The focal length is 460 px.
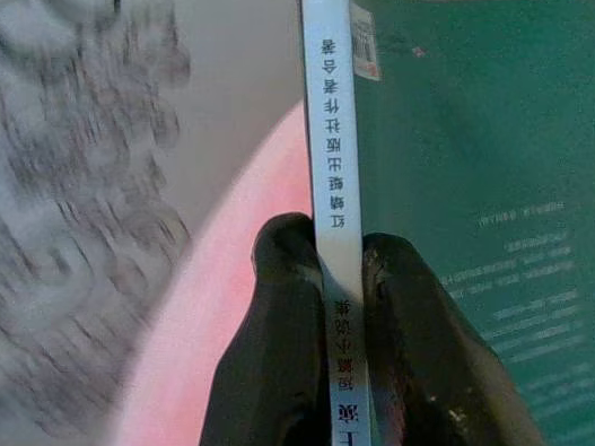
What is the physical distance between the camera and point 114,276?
294 mm

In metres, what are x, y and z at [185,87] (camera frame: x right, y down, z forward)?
(-0.081, -0.098, 0.332)

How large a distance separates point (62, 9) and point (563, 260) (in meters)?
0.330

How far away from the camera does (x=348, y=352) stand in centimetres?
8.5

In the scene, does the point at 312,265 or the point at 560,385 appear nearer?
the point at 312,265

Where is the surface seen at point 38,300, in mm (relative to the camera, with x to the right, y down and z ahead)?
(-156, 47, 279)

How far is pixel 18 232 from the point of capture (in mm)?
281

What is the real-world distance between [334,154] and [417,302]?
0.099 feet

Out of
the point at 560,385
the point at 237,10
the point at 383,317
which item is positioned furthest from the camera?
the point at 237,10

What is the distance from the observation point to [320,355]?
62 millimetres

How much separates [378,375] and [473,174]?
0.086m

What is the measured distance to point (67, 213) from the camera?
0.291 metres

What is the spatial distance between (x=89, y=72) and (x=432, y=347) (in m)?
0.315

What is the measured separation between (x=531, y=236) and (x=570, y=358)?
1.64 inches

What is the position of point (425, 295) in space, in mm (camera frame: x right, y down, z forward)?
(20, 11, 71)

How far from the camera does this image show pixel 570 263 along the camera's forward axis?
15.7cm

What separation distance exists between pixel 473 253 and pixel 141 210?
0.231m

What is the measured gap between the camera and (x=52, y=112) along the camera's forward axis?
0.971 feet

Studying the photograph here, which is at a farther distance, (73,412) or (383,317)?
(73,412)

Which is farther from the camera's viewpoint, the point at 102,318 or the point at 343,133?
the point at 102,318

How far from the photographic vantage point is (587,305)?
0.519 ft

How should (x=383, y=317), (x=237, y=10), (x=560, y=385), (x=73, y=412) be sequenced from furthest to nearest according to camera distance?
(x=237, y=10) → (x=73, y=412) → (x=560, y=385) → (x=383, y=317)

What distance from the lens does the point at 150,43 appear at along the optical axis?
327 mm
